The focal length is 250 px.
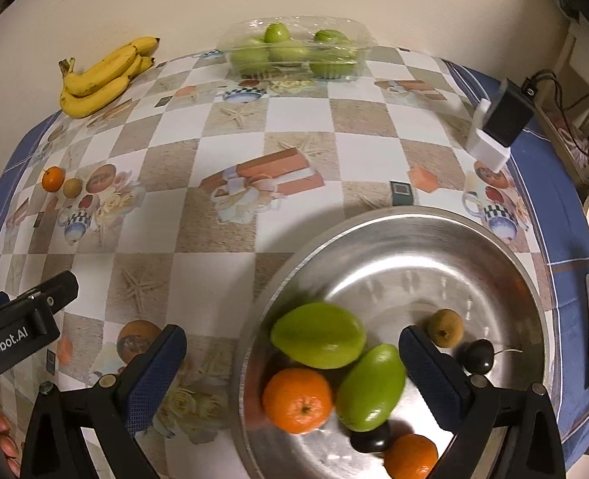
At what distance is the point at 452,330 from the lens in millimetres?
130

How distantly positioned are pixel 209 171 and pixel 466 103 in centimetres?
35.7

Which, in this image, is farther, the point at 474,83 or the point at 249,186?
the point at 474,83

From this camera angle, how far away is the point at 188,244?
0.19 m

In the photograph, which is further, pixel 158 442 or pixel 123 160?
pixel 123 160

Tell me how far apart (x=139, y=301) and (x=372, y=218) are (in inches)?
7.25

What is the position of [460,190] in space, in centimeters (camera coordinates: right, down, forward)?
(15.8, -4.9, 19.9)

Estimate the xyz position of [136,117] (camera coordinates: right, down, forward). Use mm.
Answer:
(-214, -171, 266)

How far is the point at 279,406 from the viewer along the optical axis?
11.1 centimetres

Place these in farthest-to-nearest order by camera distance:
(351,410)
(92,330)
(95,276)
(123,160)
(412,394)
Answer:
(123,160) → (95,276) → (92,330) → (412,394) → (351,410)

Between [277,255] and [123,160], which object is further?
[123,160]

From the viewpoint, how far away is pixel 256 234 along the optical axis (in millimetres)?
188

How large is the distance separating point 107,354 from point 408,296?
24.2 centimetres

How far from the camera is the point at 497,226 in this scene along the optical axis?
0.18 meters

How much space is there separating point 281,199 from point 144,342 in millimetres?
157

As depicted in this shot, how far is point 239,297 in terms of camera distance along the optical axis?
170mm

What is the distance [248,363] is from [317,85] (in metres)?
0.30

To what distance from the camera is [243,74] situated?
0.914 feet

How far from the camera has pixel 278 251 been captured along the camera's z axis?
182 mm

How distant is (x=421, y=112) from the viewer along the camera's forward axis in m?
0.25

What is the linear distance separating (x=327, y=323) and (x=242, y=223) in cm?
10.2

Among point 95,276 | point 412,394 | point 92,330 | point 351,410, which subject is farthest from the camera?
point 95,276

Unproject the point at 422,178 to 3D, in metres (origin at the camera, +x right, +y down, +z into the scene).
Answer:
(0.116, -0.056, 0.204)
